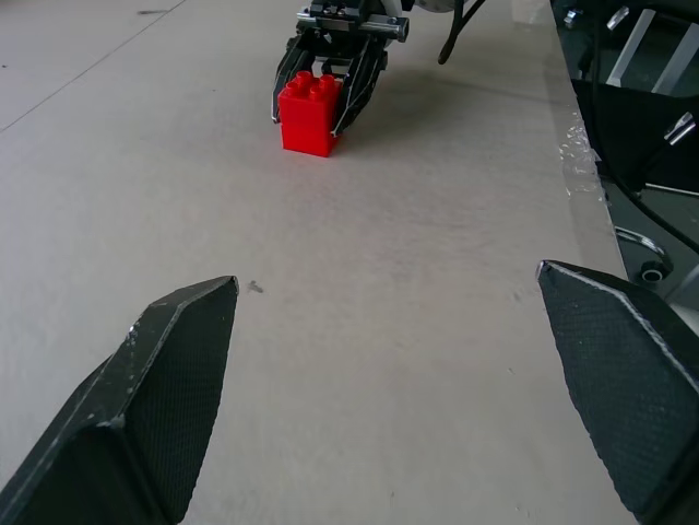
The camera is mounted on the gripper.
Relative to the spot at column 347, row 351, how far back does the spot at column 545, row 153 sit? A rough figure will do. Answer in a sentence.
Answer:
Relative to the camera, the spot at column 545, row 153 is deeper than the spot at column 347, row 351 by 10 cm.
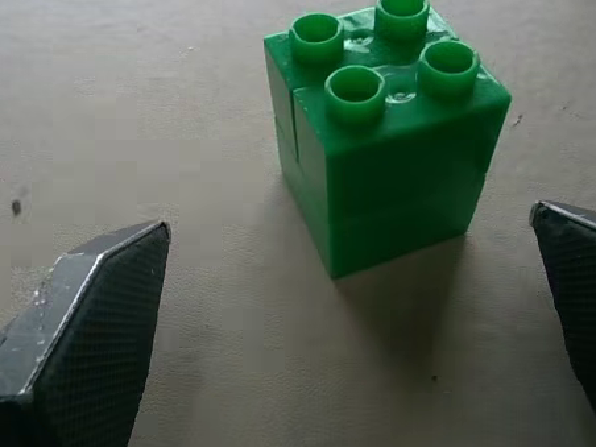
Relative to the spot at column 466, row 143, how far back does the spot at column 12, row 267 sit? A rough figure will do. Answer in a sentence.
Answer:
Relative to the camera, the spot at column 12, row 267 is deeper than the spot at column 466, row 143 by 2 cm.
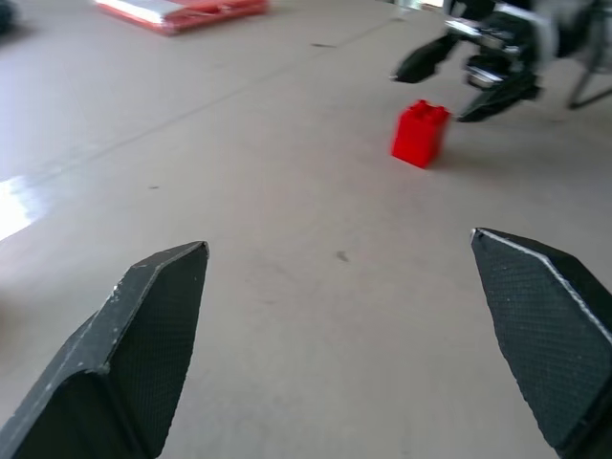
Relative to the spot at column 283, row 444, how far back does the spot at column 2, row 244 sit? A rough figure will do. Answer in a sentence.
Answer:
Relative to the camera, the spot at column 2, row 244 is deeper than the spot at column 283, row 444 by 8 cm.
